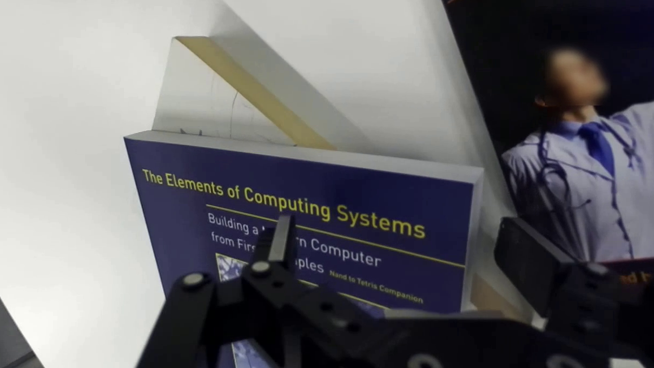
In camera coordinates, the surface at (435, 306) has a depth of 154 millimetres.
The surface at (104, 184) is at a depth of 334 millimetres.
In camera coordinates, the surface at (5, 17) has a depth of 330 millimetres.
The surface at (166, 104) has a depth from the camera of 225 millimetres.
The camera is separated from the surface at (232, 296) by 110 millimetres.
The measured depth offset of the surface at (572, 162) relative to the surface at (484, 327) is 53 millimetres.
